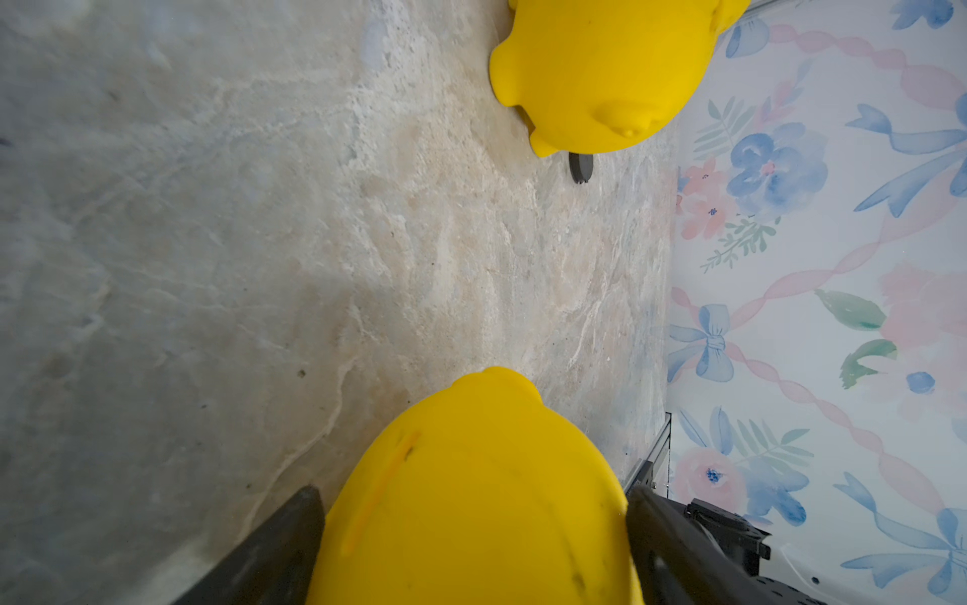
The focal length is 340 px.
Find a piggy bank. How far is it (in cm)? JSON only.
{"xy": [602, 66], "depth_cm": 15.0}
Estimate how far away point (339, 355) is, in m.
0.124
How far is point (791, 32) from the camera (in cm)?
55.9
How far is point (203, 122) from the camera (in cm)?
9.1
